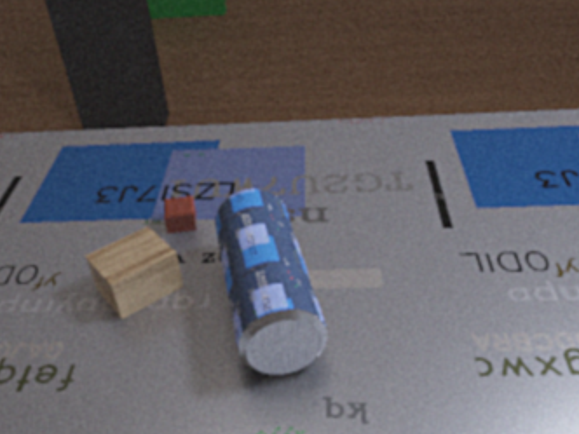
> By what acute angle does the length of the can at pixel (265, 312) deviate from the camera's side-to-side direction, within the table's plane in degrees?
79 deg
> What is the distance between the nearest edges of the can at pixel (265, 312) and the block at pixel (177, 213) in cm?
3.5 centimeters
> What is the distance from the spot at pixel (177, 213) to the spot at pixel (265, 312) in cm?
16.9 centimeters
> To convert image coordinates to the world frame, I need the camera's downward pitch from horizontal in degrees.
36 deg
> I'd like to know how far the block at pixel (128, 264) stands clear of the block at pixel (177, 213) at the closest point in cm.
3.0 centimeters
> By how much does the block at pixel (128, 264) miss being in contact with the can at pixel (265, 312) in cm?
2.9 centimeters
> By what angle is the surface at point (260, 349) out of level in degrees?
90 deg
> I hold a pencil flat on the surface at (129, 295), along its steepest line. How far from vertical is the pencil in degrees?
0 deg
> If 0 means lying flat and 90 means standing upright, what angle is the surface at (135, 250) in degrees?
0 deg
